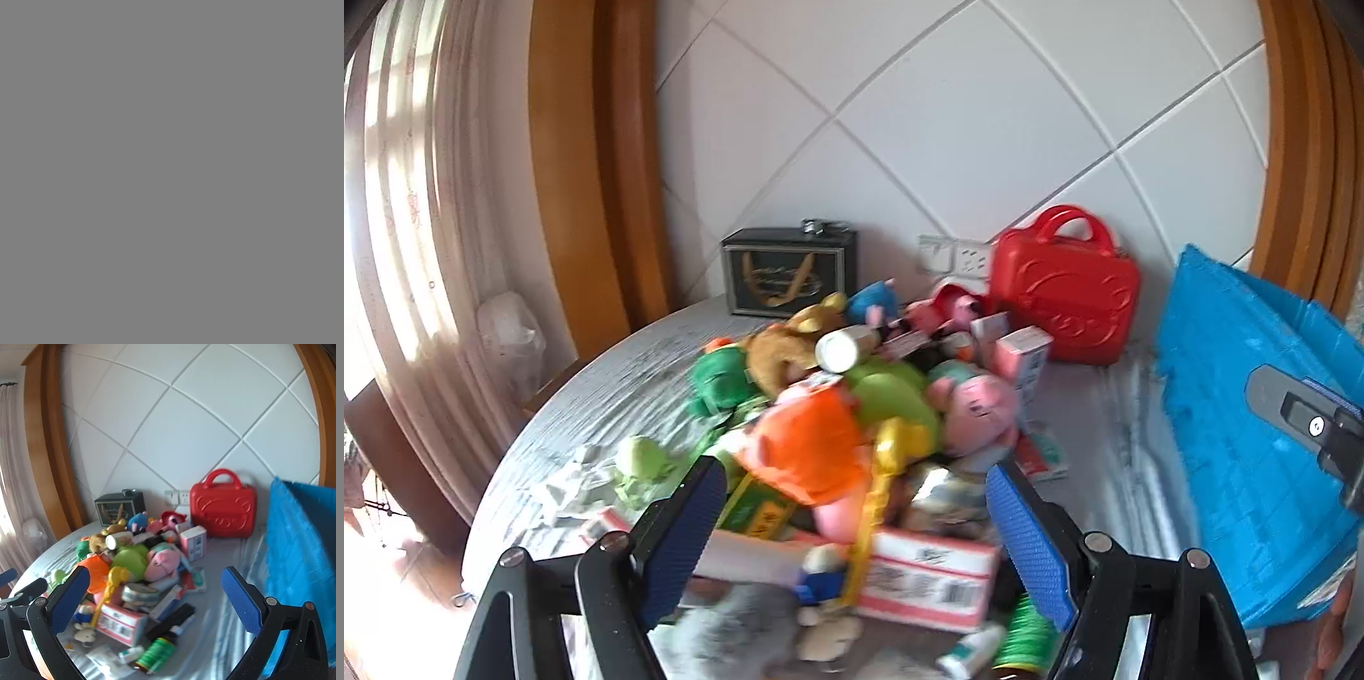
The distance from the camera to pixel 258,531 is 68.5 centimeters.
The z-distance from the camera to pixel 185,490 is 81.5 centimeters.
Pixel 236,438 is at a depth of 63.2 centimeters.
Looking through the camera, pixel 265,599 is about 6.7 centimeters away.
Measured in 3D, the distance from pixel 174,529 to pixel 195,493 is 17.0 centimeters.
